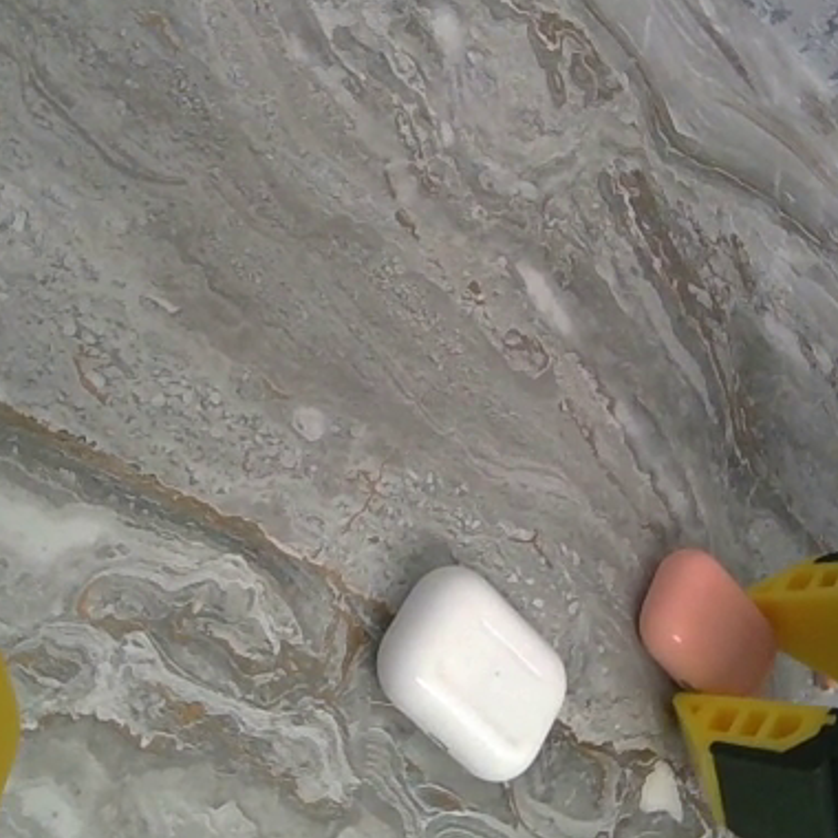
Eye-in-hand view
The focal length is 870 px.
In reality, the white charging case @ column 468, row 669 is 6 centimeters wide.
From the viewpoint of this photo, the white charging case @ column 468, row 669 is 24 centimeters away.
